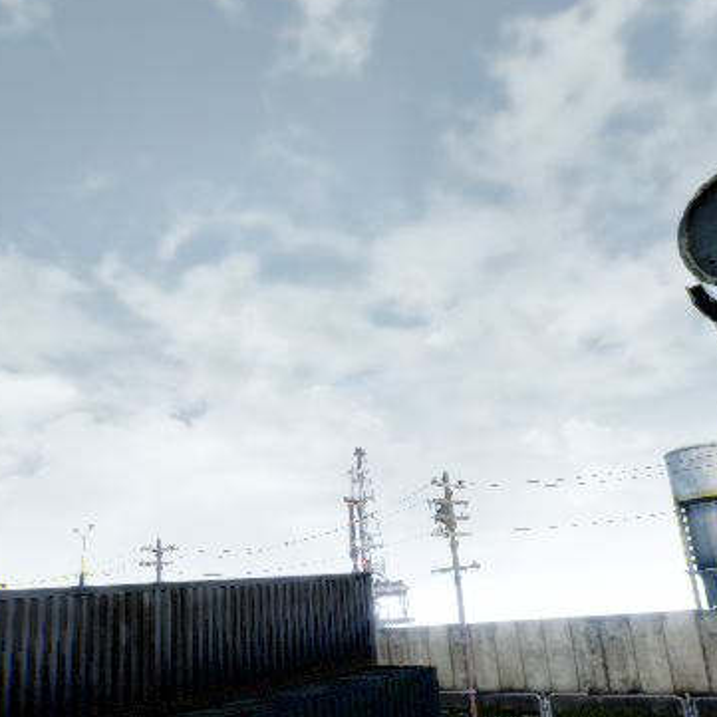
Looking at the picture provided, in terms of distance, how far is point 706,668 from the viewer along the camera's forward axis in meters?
20.6

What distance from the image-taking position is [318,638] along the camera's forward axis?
18.5 m

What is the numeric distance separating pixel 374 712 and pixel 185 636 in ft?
17.5

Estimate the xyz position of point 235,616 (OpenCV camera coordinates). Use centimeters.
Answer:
(-328, 711, 1676)

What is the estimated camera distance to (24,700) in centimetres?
1268

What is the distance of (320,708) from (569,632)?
13654 millimetres

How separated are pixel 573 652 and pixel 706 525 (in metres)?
18.7

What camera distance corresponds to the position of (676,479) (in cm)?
3901

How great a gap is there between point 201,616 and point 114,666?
2.46 metres

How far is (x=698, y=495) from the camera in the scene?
123 feet

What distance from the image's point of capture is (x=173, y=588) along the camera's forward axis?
15762 millimetres

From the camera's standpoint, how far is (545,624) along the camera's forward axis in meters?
24.9

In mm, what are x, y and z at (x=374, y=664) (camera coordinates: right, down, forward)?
(570, 10117, 19737)

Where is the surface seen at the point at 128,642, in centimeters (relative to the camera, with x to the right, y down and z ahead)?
(-534, 674, 1454)

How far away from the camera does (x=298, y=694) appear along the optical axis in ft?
51.6

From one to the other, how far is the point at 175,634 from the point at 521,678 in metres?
16.4

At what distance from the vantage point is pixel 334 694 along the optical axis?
49.7 ft
